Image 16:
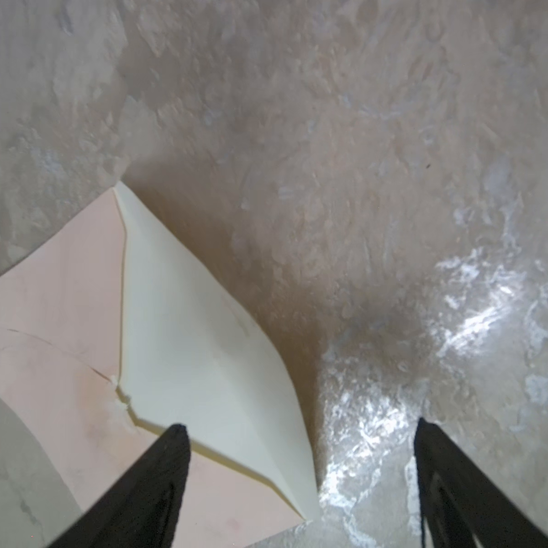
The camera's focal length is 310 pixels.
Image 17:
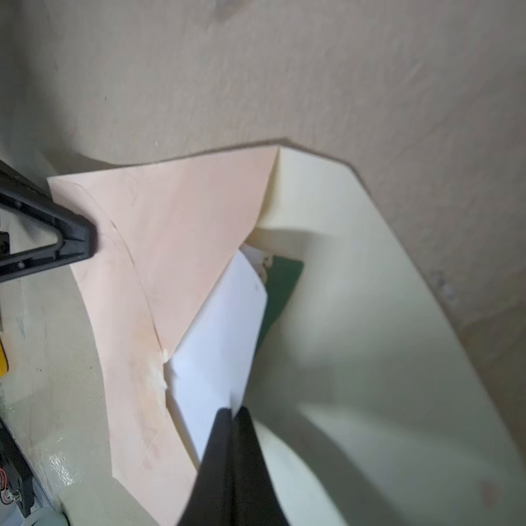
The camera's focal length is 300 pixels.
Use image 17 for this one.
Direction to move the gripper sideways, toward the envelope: left.
